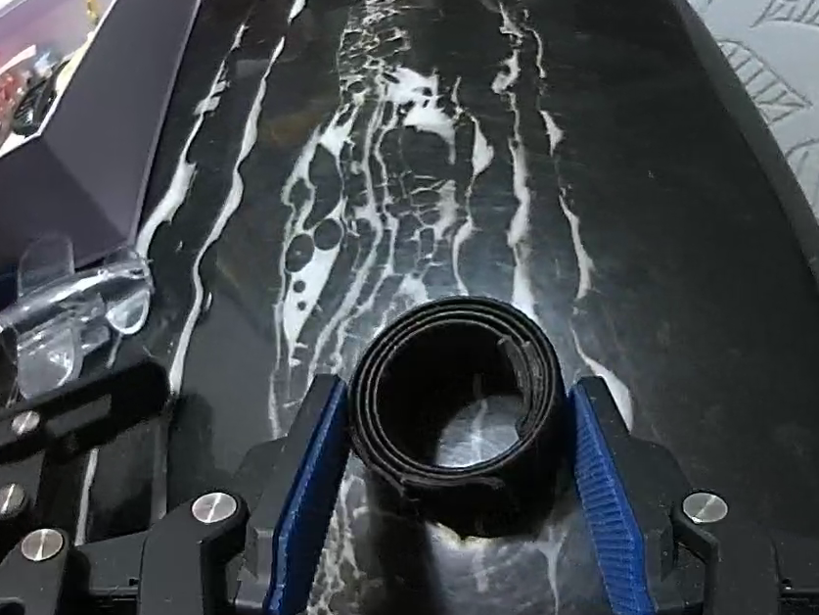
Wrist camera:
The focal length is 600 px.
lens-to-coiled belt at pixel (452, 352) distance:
0.129 metres.
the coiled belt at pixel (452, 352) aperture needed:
0.041 metres.
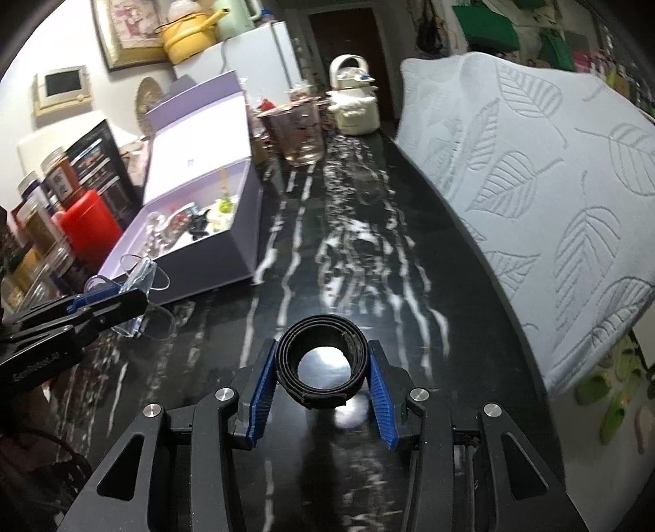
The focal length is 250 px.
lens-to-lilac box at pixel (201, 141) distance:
0.381 metres.
